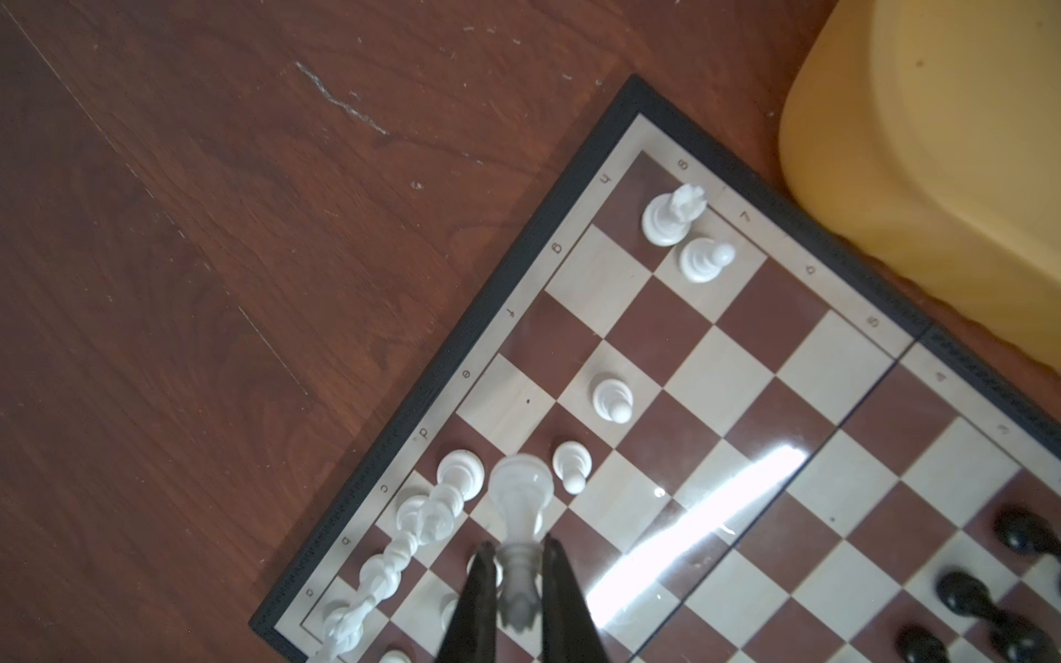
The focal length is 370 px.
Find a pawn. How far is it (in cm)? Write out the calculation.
Location: (571, 464)
Edges: (560, 444), (585, 484)
Size in pixels = √((585 - 560)² + (484 - 444)²) = 47 px
True size ≈ 1.9 cm
Distance = focal length · true size / size in pixels = 370 · 1.9 / 47 = 15.0 cm
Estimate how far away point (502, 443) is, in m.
0.17
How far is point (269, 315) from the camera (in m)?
0.19
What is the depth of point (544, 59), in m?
0.17
